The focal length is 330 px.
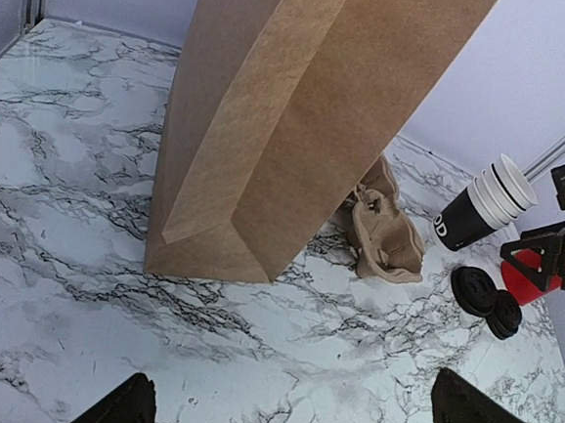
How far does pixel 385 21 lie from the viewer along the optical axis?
0.132 m

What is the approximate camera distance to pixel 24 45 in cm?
31.9

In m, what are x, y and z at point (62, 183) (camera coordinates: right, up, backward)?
(-0.203, 0.027, -0.257)

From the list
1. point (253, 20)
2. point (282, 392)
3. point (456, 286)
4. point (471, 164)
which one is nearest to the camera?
point (253, 20)

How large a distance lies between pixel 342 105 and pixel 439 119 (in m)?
0.579

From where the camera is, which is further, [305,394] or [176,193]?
[305,394]

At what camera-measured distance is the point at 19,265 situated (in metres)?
0.201

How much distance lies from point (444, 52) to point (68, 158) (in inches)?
12.50

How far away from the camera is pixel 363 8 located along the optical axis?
135 mm

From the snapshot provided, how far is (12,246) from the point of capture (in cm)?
20.5

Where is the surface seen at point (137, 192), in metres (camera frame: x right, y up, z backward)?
(-0.137, 0.018, -0.291)

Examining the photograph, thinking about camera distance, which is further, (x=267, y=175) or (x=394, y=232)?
(x=394, y=232)

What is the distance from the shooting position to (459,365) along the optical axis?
35.4cm

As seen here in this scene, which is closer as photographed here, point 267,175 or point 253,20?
point 253,20

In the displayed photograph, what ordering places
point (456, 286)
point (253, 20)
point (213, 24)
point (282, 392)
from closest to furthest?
point (253, 20), point (213, 24), point (282, 392), point (456, 286)

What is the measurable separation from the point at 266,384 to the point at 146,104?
0.331m

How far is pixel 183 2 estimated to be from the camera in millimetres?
428

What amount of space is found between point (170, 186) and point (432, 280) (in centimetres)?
37.6

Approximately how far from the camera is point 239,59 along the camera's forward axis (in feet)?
0.401

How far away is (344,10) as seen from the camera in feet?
0.459

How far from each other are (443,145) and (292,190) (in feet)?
2.040

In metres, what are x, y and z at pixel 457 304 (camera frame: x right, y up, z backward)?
(0.256, -0.134, -0.422)

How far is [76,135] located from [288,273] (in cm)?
26.2
